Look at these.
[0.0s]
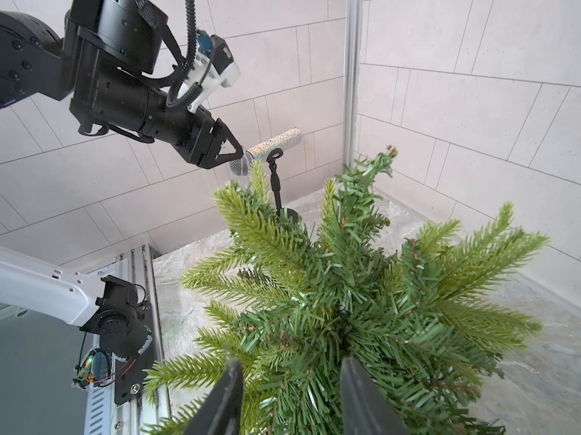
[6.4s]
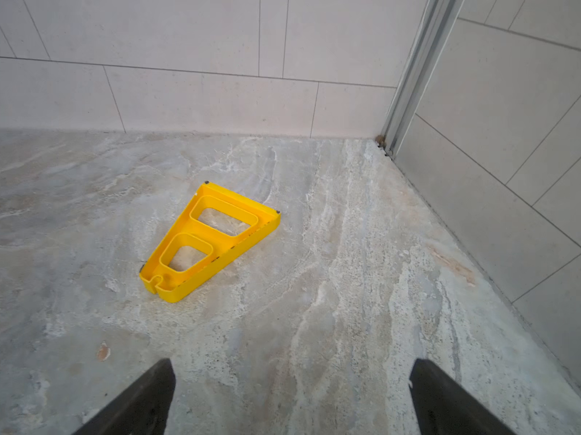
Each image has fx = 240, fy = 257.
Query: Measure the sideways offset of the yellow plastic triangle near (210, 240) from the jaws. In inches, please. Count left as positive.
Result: 3.2
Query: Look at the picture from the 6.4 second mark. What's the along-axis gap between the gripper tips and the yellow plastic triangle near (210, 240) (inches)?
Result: 5.6
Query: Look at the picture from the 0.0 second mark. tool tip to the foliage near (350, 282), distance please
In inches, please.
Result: 3.4
